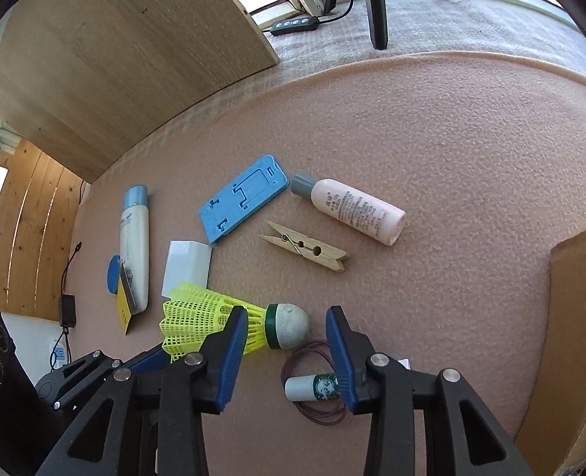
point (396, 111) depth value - 15 cm
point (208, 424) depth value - 15 cm
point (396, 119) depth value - 15 cm
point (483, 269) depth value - 10 cm
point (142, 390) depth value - 6 cm
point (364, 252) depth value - 14 cm
